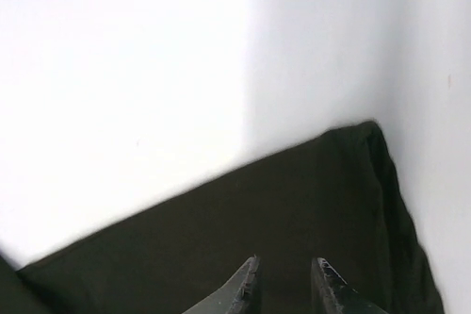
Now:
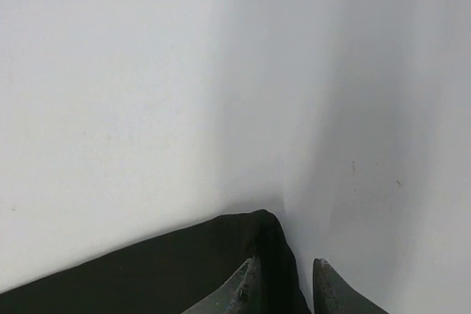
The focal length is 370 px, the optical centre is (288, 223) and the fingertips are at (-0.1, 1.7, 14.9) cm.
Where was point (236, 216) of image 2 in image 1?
[345, 126]
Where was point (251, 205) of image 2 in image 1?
[361, 113]
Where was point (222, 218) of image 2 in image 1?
[332, 130]
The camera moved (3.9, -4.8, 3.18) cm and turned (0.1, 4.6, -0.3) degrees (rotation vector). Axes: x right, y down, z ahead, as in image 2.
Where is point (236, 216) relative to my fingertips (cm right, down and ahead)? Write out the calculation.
Match in image 1: (345, 126)
Lens distortion: small
Corrected for the turn = (345, 126) rotated by (-0.1, -4.6, 0.3) degrees = (315, 128)
Shift in y = 128 - 216 = -88 px
Pixels from centre = 128 - 223 = -95 px
Depth = (focal length * move down - pixels from centre * move ahead) / shift = (370 * (-4.8) - (-95) * 3.18) / (-88) = (-1776 - (-302.1)) / (-88) = -1473.9 / (-88) = 16.7 cm
Right of the camera = (x - centre x) * depth / focal length = (236 - 288) * 16.7 / 370 = -2.3 cm
Down from the camera = (y - centre y) * depth / focal length = (216 - 223) * 16.7 / 370 = -0.3 cm
From the fingertips = (right, down, depth) - fingertips = (-2.3, -0.3, 16.7) - (-0.1, 1.7, 14.9) = (-2.2, -2.0, 1.8) cm
Between the fingers? no
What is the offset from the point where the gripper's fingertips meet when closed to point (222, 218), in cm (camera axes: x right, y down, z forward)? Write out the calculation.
Match in image 1: (332, 130)
Lens distortion: small
Corrected for the turn = (332, 130) rotated by (-0.1, -4.6, 0.3) degrees = (303, 131)
Shift in y = 131 - 218 = -87 px
Pixels from centre = 131 - 223 = -92 px
Depth = (focal length * move down - pixels from centre * move ahead) / shift = (370 * (-4.8) - (-92) * 3.18) / (-87) = (-1776 - (-292.56)) / (-87) = -1483.44 / (-87) = 17.1 cm
Right of the camera = (x - centre x) * depth / focal length = (222 - 288) * 17.1 / 370 = -3.1 cm
Down from the camera = (y - centre y) * depth / focal length = (218 - 223) * 17.1 / 370 = -0.2 cm
From the fingertips = (right, down, depth) - fingertips = (-3.1, -0.2, 17.1) - (-0.1, 1.7, 14.9) = (-3.0, -1.9, 2.2) cm
Between the fingers? no
